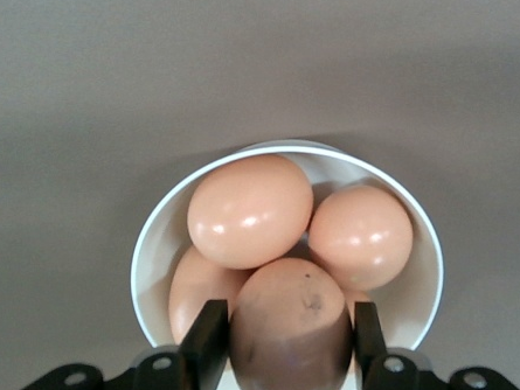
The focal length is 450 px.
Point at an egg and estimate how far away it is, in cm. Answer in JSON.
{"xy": [291, 336], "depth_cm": 13.4}
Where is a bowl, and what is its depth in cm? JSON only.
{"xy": [425, 283], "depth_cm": 18.6}
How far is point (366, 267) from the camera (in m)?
0.17
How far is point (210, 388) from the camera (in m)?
0.14
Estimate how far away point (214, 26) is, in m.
0.18
